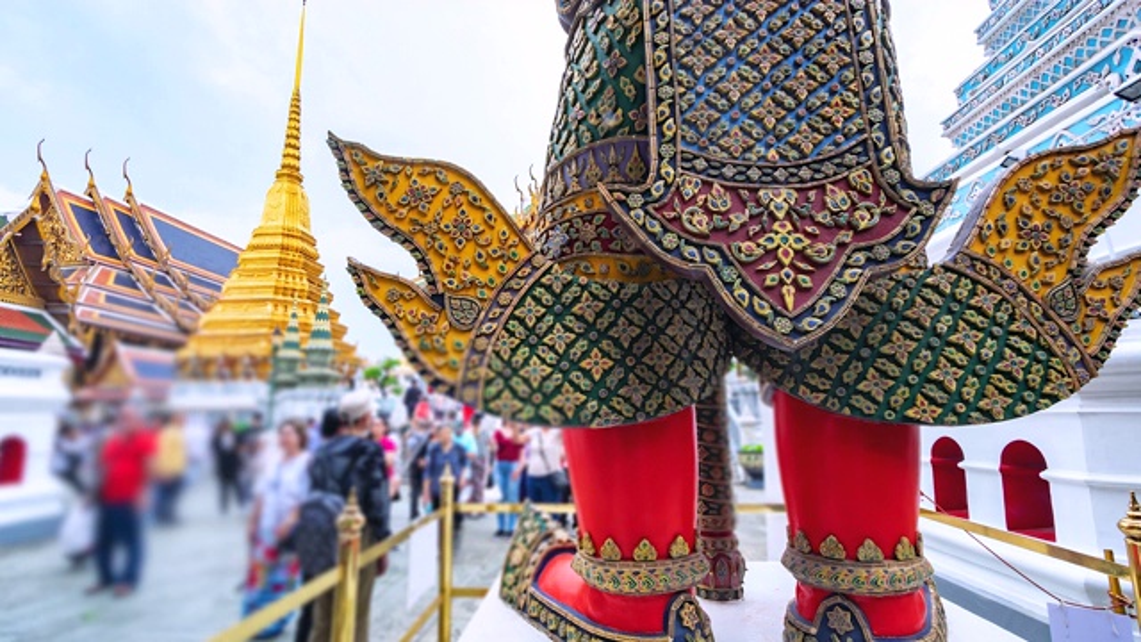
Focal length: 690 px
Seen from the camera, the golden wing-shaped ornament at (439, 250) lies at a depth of 2.12m.
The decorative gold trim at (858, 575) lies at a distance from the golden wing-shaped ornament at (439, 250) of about 1.72m.
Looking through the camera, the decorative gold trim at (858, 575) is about 2.27m away.
